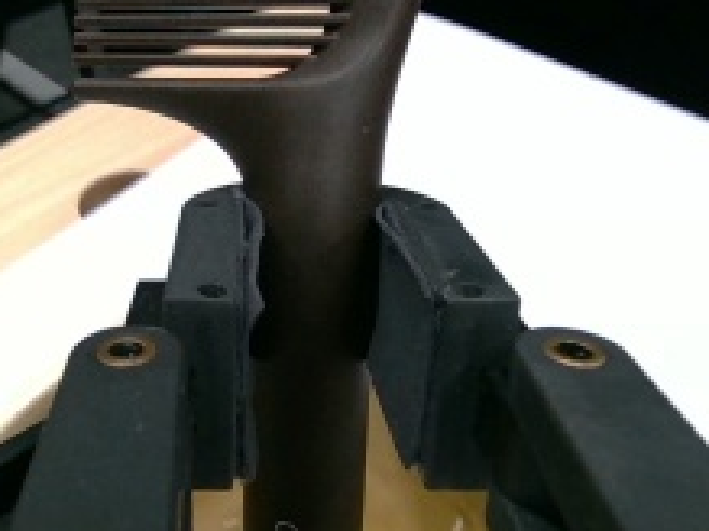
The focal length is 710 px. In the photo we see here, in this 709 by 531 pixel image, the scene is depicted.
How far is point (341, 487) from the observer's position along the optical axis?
112 millimetres

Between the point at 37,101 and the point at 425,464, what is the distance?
4.876 ft

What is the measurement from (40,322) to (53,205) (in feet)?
0.31

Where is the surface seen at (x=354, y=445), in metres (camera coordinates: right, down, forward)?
(0.000, 0.028, 0.112)

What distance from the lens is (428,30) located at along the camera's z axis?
1.520 feet

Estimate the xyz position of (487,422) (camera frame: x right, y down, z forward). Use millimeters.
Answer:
(15, 18, 84)

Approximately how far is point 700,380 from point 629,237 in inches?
3.09

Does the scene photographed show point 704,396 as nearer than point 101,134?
Yes

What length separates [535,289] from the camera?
311mm

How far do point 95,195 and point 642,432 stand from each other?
32.0 cm

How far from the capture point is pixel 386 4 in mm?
94

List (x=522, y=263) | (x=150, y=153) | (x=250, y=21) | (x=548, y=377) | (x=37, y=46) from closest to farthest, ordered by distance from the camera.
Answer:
(x=548, y=377), (x=250, y=21), (x=522, y=263), (x=150, y=153), (x=37, y=46)

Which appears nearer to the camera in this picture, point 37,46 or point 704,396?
point 704,396

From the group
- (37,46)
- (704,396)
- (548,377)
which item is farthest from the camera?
(37,46)

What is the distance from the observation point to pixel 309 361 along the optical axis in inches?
4.03

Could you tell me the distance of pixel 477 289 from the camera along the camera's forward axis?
83 mm

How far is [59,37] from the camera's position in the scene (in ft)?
5.11

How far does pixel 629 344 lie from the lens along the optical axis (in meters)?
0.30

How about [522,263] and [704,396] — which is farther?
[522,263]

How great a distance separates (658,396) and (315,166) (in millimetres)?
49

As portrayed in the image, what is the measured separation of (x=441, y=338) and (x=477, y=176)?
289 millimetres

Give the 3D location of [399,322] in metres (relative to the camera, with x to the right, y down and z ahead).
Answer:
(0.006, 0.007, 0.093)

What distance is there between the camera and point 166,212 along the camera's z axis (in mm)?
314
